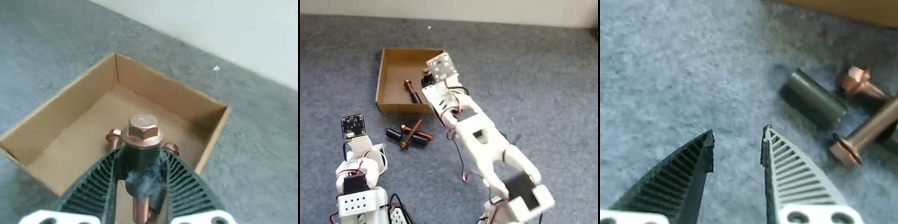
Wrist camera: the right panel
**0.03 m: is the loose sleeve near (813,98) wider than that? Return JSON.**
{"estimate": false}

**The loose sleeve near (813,98) — real length, in m? A rough figure will do. Return JSON.**
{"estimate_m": 0.03}

**How far off is the loose sleeve near (813,98) from whoever took this picture, in m? A rough figure will do. Return JSON.**
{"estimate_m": 0.14}

